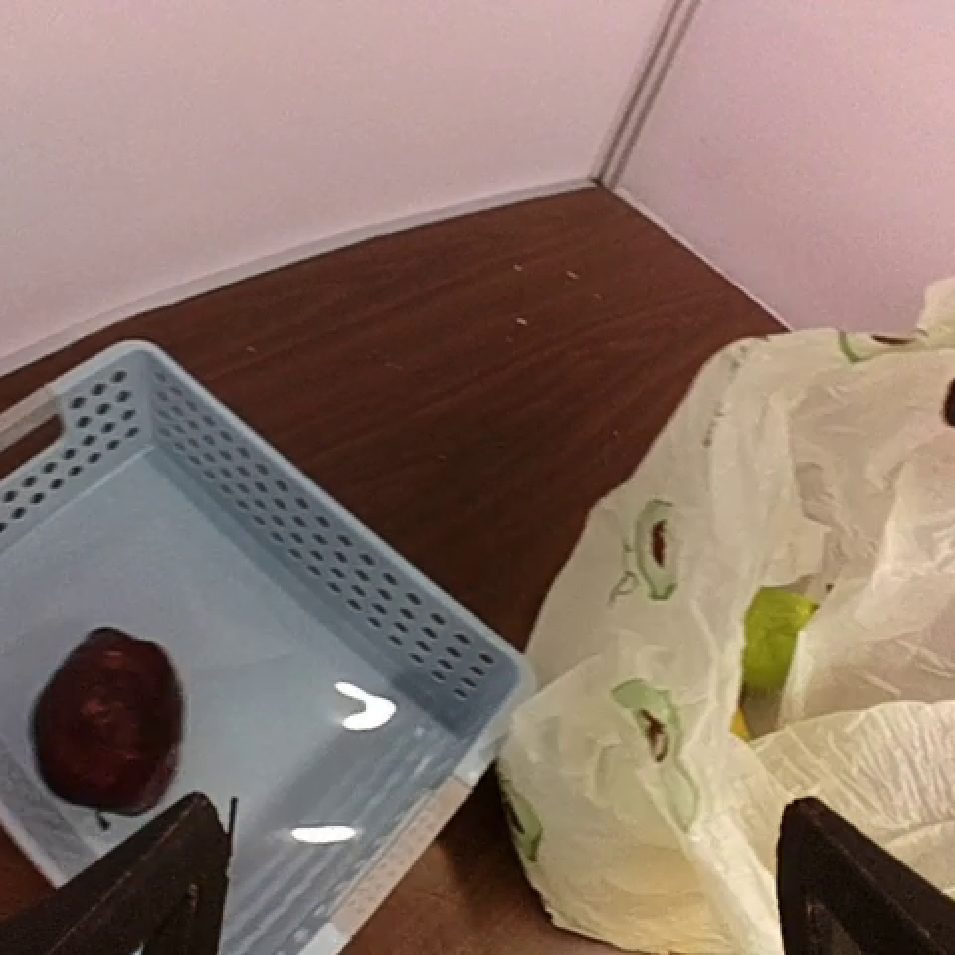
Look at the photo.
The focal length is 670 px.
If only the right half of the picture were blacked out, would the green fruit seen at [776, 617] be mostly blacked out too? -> Yes.
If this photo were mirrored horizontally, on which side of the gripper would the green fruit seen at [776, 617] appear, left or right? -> Left.
